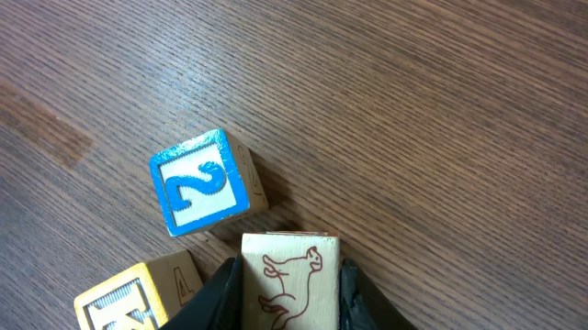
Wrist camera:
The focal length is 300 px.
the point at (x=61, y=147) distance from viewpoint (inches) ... 5.6
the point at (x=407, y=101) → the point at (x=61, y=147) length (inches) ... 6.3
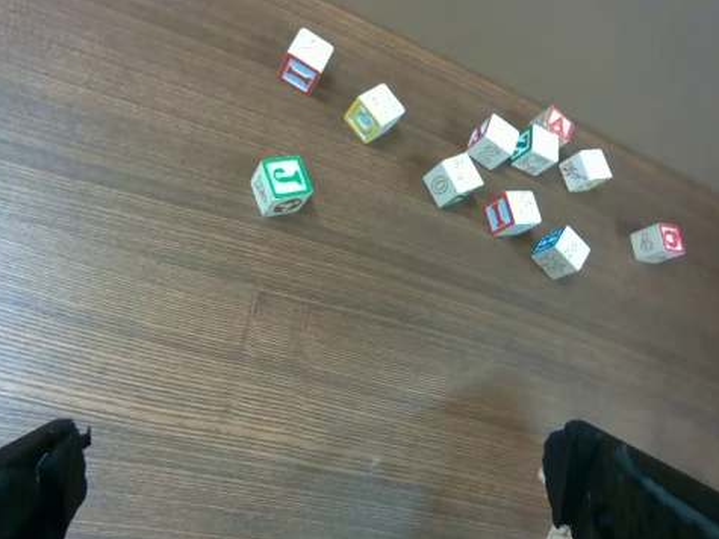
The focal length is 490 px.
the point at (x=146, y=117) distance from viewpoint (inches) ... 13.0
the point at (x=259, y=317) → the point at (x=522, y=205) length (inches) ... 9.4
